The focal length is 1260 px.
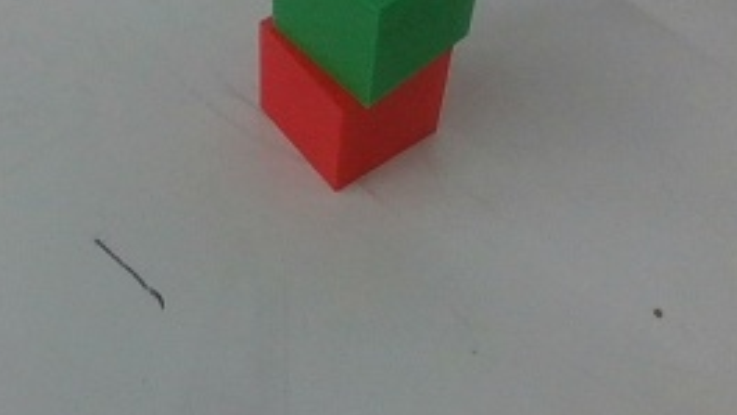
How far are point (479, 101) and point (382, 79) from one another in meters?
0.090

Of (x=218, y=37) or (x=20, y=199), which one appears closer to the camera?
(x=20, y=199)

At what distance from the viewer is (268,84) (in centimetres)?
47.5

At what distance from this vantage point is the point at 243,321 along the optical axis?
1.466 feet

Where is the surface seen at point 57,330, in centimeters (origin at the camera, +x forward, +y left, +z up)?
(44.0, 11.1, -4.4)

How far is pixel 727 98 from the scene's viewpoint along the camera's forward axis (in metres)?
0.513

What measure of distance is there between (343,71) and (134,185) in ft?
0.320

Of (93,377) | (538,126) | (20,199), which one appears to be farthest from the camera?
(538,126)

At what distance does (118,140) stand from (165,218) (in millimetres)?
40

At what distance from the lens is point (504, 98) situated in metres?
0.505

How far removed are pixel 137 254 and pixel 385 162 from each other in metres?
0.101

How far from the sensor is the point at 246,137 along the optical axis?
0.487 meters

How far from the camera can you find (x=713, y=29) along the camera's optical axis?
1.741 feet

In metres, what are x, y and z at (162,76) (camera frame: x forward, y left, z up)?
(0.500, 0.082, 0.053)

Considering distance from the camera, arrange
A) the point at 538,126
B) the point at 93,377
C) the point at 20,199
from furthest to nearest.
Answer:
the point at 538,126 → the point at 20,199 → the point at 93,377

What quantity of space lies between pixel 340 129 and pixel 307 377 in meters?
0.088

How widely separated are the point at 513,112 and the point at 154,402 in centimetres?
18.2

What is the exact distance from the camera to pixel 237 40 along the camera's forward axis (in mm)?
511

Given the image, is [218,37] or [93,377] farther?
[218,37]

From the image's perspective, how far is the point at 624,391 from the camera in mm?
444

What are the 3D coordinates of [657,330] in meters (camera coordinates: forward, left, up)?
(0.458, -0.102, -0.043)

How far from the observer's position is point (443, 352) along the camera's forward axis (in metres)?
0.447
